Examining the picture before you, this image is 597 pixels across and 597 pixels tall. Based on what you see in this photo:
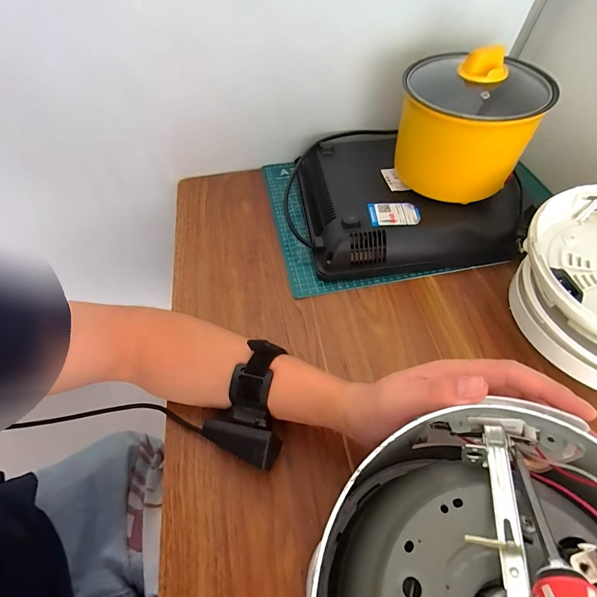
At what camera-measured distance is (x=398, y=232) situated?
46.9cm

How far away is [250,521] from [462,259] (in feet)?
1.309

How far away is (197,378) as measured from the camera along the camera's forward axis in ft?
1.090

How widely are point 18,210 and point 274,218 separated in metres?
0.667

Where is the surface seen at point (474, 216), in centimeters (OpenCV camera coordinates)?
(23.5, -11.0, 47.8)

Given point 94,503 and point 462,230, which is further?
point 462,230

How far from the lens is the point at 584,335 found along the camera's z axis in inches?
14.02

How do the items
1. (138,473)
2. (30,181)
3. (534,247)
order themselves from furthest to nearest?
(30,181)
(138,473)
(534,247)

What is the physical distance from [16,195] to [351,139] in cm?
73.7

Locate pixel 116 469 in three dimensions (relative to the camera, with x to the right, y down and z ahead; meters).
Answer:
(-0.216, 0.203, 0.424)

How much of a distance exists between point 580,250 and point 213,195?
0.510 meters

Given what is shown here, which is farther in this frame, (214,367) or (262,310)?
(262,310)

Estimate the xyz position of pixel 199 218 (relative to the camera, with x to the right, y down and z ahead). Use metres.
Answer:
(-0.157, -0.126, 0.564)

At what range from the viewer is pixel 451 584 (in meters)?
0.187

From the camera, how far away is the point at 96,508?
1.296 ft

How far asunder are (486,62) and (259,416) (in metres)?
0.454

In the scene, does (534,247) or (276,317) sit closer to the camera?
(534,247)

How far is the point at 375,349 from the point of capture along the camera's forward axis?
0.414 m

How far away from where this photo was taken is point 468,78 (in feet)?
1.368

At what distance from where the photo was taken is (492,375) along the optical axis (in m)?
0.240

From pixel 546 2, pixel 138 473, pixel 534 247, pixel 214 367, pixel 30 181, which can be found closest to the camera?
pixel 214 367

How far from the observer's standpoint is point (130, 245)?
0.916 meters

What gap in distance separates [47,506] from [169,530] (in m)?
0.177
